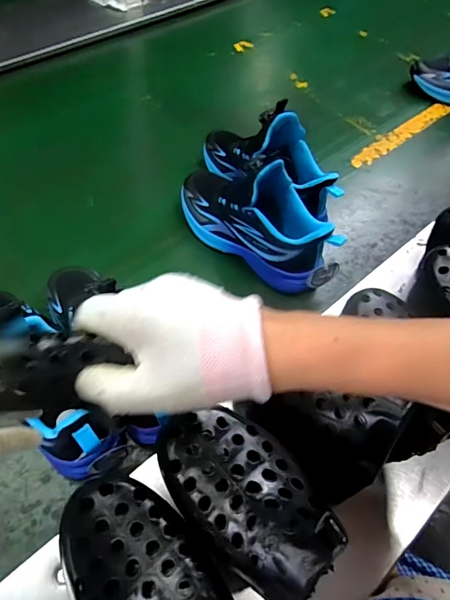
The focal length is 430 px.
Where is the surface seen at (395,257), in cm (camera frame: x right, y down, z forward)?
(25.8, -6.5, 64.9)

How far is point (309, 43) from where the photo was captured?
1.063m

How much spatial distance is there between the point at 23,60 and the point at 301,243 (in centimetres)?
73.7

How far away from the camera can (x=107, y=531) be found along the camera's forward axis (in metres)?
0.284

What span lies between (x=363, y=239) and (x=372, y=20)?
781 mm

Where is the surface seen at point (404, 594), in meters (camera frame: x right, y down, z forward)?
(0.166, 0.272, 0.395)

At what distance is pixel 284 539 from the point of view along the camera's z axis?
0.847 ft

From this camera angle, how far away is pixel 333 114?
34.93 inches

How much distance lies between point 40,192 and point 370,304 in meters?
0.597

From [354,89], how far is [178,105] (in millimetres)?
394

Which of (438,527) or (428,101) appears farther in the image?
(428,101)

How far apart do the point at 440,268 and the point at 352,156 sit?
16.61 inches

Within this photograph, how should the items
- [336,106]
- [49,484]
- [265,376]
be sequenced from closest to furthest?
[265,376], [49,484], [336,106]

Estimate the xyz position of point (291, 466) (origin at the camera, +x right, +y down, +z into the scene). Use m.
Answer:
(0.050, 0.124, 0.319)

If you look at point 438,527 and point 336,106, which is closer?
point 438,527

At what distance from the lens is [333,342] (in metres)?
0.225

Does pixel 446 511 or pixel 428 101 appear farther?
pixel 428 101

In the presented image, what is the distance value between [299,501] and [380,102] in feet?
2.878

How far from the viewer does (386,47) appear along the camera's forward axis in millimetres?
1057

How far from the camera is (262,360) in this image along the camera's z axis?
0.724 feet

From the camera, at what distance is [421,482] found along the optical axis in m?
0.472

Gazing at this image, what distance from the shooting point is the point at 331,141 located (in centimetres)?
83.7

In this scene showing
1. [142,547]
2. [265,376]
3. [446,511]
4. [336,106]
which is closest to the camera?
[265,376]
